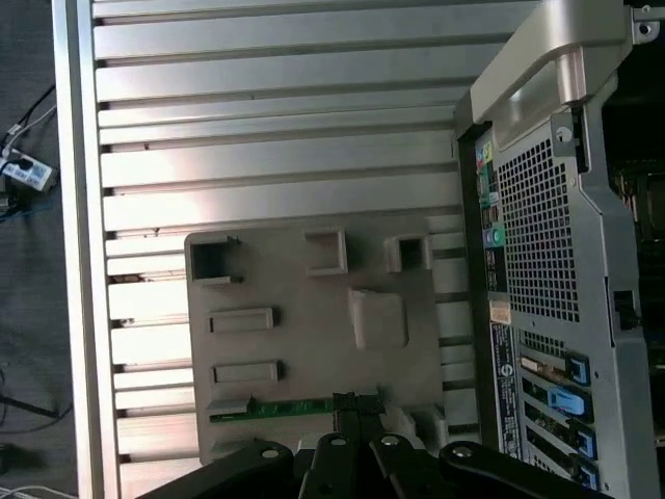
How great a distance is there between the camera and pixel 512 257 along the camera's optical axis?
1.018 ft

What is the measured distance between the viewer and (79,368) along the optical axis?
36.2cm

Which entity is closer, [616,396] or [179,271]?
[616,396]

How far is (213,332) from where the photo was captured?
0.352m

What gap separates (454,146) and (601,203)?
0.592ft

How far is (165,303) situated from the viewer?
0.367 m

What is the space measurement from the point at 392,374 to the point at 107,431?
257mm

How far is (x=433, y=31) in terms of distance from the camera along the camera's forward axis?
0.381m

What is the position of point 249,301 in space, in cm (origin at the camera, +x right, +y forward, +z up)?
(-7.1, 36.1, -4.1)

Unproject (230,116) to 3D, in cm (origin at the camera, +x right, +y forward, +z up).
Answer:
(-9.2, 37.7, 12.7)

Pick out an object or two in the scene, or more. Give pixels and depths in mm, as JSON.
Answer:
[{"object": "flat grey plastic holder tray", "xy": [302, 344], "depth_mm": 361}]

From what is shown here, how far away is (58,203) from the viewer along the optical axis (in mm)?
1206

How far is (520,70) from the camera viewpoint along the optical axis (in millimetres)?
245

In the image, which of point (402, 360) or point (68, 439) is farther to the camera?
point (68, 439)

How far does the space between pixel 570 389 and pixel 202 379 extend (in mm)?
281

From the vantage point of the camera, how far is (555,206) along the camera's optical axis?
25.0cm

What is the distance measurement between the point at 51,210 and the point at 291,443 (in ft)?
3.934
